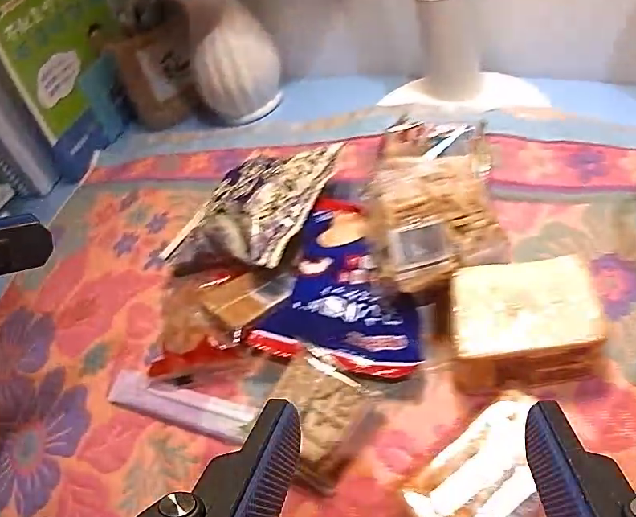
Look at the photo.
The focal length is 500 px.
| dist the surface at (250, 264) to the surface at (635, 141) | 29.1 cm |
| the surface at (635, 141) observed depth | 30.6 cm |
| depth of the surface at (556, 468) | 8.2 cm |
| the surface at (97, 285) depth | 38.4 cm |
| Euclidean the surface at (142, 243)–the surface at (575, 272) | 33.3 cm |
